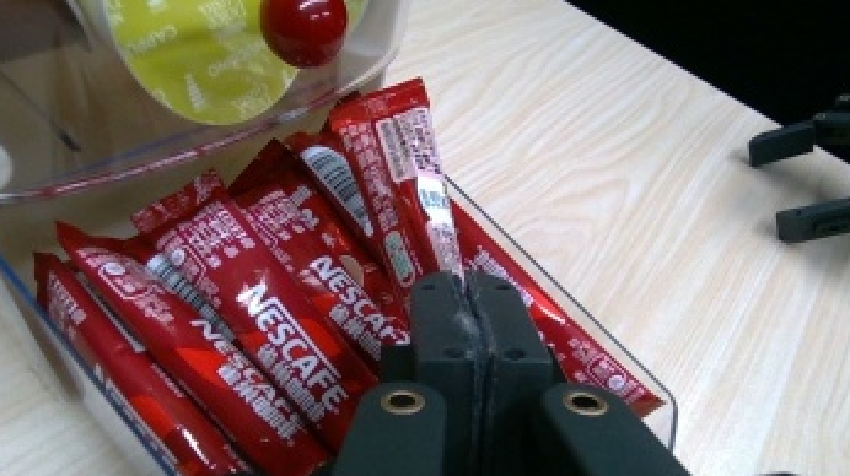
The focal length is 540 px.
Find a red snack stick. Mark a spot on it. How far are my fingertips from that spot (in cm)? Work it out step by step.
Where the fingertips would meet: pixel (458, 315), depth ≈ 11.4 cm
Red snack stick: pixel (254, 415), depth ≈ 12.4 cm
Forward = object depth - fingertip depth = 12.4 - 11.4 = 1.0 cm
Right of the fingertips ≈ -4.7 cm
Down from the fingertips ≈ 2.4 cm
Distance = √(forward² + right² + down²) = √(1.0² + (-4.7)² + 2.4²) = 5.4 cm
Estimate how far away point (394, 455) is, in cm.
6.1
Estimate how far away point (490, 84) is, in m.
0.382
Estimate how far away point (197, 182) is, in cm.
15.7
